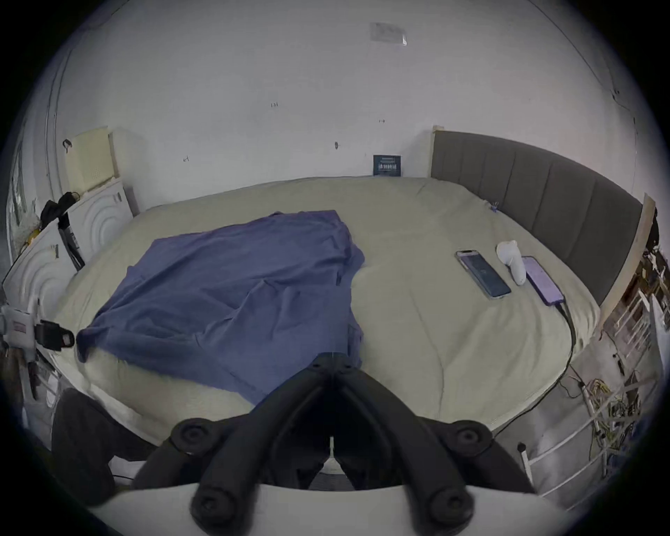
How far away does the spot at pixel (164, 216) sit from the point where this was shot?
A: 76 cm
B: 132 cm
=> A: 76 cm
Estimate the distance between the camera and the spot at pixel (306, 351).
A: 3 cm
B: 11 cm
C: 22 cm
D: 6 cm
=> C: 22 cm
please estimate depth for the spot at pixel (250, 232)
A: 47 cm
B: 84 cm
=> A: 47 cm
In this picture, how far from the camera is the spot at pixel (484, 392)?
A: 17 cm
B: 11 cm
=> A: 17 cm
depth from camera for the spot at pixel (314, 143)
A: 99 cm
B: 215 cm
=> A: 99 cm
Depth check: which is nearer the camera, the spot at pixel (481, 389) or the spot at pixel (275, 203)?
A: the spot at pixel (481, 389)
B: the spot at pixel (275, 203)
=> A: the spot at pixel (481, 389)
